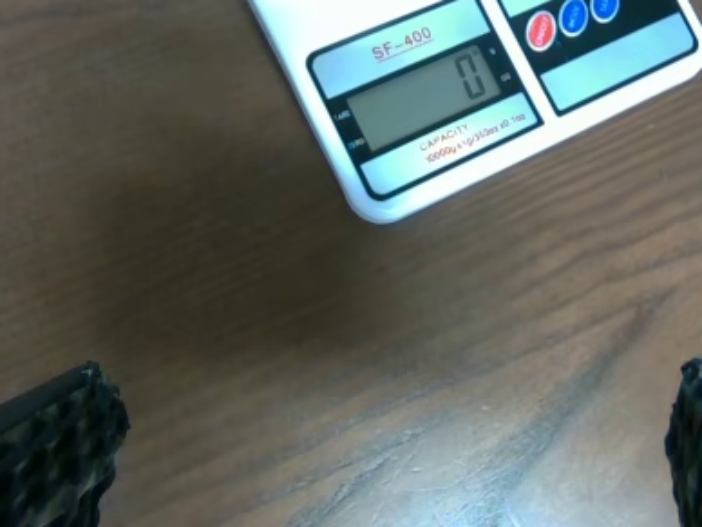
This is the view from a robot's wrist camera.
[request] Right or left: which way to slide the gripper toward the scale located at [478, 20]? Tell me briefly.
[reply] Right, that's it.
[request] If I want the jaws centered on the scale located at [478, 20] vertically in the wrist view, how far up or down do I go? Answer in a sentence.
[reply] It's 3.8 cm up.
